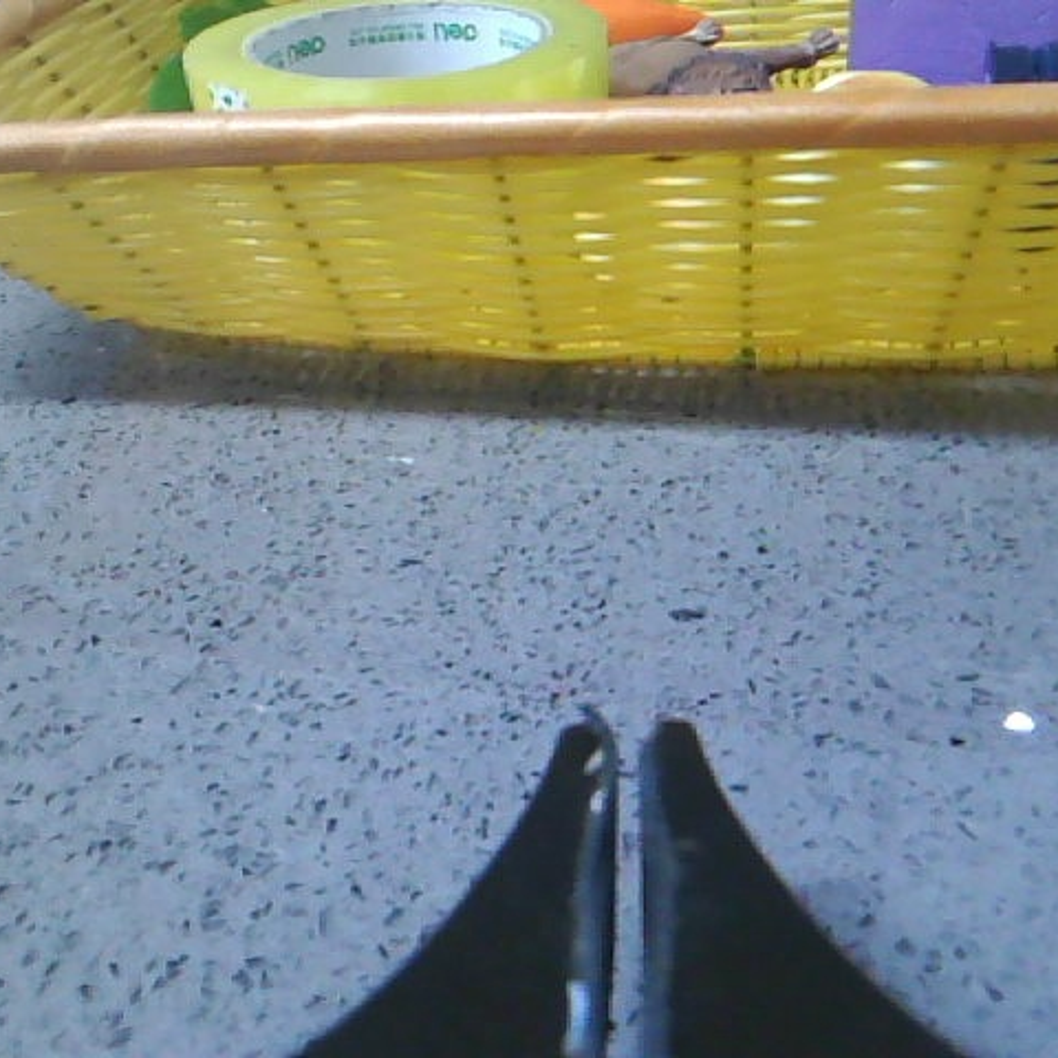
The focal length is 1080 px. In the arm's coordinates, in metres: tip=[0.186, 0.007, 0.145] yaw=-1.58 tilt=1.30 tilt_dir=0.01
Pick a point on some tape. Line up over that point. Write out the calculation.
Tape: pixel (316, 54)
Spot straight below the gripper: (649, 990)
Gap right in the image ≈ -0.081 m
Gap up in the image ≈ 0.257 m
Image right, in the arm's axes = (cos(yaw), sin(yaw)) = (cos(-1.58), sin(-1.58)) = (-0.009, -1.000)
Image up, in the arm's axes = (-sin(yaw), cos(yaw)) = (1.000, -0.009)
Move = gap right × image right + gap up × image up = -0.081 × (-0.009, -1.000) + 0.257 × (1.000, -0.009) = (0.258, 0.079) m
New position = tip + move = (0.186, 0.007) + (0.258, 0.079) = (0.444, 0.086) m
Distance to move = √(0.258² + 0.079²) = 0.270 m
Lined up to begin with (within 0.02 m)? 0.270 ≥ 0.02, so no
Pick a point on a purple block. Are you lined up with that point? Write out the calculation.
Purple block: pixel (929, 38)
Spot straight below the gripper: (649, 990)
Gap right in the image ≈ 0.094 m
Gap up in the image ≈ 0.253 m
Image right, in the arm's axes = (cos(yaw), sin(yaw)) = (cos(-1.58), sin(-1.58)) = (-0.009, -1.000)
Image up, in the arm's axes = (-sin(yaw), cos(yaw)) = (1.000, -0.009)
Move = gap right × image right + gap up × image up = 0.094 × (-0.009, -1.000) + 0.253 × (1.000, -0.009) = (0.252, -0.096) m
New position = tip + move = (0.186, 0.007) + (0.252, -0.096) = (0.438, -0.089) m
Distance to move = √(0.252² + (-0.096)²) = 0.270 m
Lined up (within 0.02 m)? 0.270 ≥ 0.02, so no
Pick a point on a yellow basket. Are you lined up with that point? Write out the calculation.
Yellow basket: pixel (1017, 225)
Spot straight below the gripper: (649, 990)
Gap right in the image ≈ 0.075 m
Gap up in the image ≈ 0.112 m
Image right, in the arm's axes = (cos(yaw), sin(yaw)) = (cos(-1.58), sin(-1.58)) = (-0.009, -1.000)
Image up, in the arm's axes = (-sin(yaw), cos(yaw)) = (1.000, -0.009)
Move = gap right × image right + gap up × image up = 0.075 × (-0.009, -1.000) + 0.112 × (1.000, -0.009) = (0.111, -0.076) m
New position = tip + move = (0.186, 0.007) + (0.111, -0.076) = (0.297, -0.069) m
Distance to move = √(0.111² + (-0.076)²) = 0.135 m
Lined up (within 0.02 m)? 0.135 ≥ 0.02, so no
